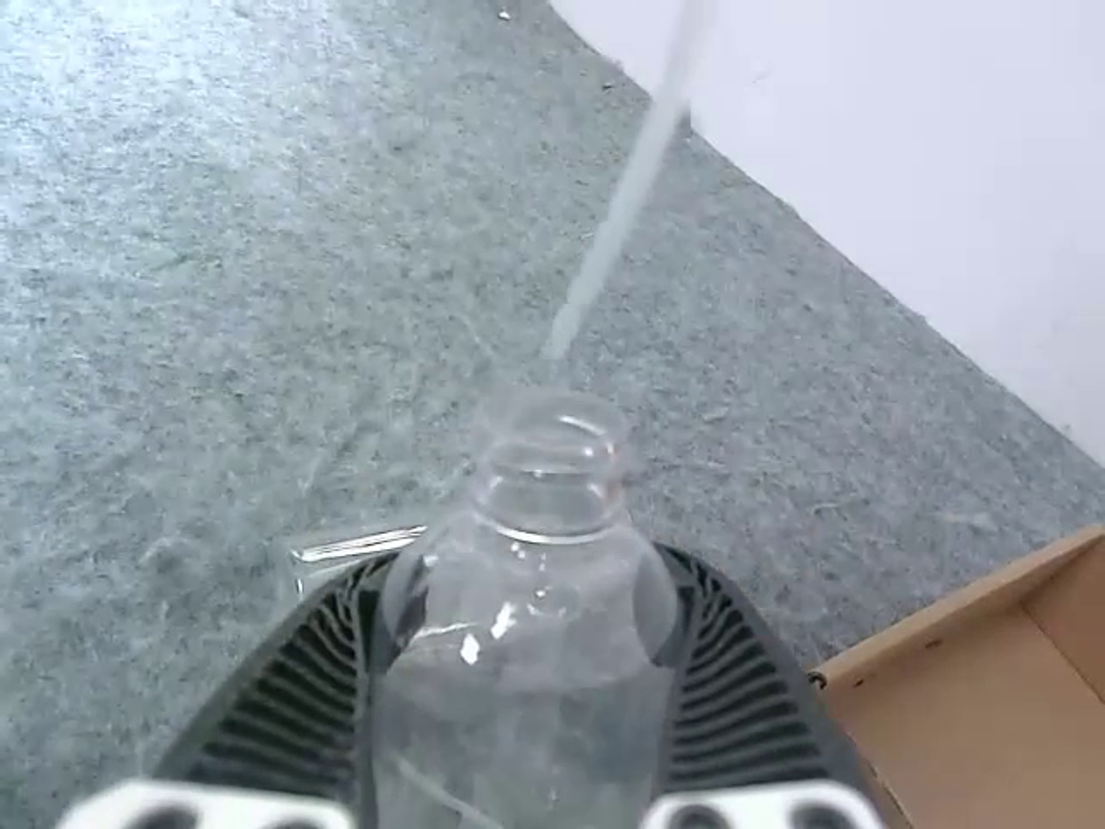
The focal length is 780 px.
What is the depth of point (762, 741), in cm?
8.6
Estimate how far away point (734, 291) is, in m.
0.45
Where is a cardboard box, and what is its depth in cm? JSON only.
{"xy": [972, 703], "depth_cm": 33.4}
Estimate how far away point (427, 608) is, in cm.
11.2
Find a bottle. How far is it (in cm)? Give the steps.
Location: (527, 617)
Opposite edges: (378, 609), (679, 609)
Size in pixels = 679 - 378 = 301 px
True size ≈ 4.2 cm
Distance from the camera = focal length · true size / size in pixels = 780 · 4.2 / 301 = 10.9 cm
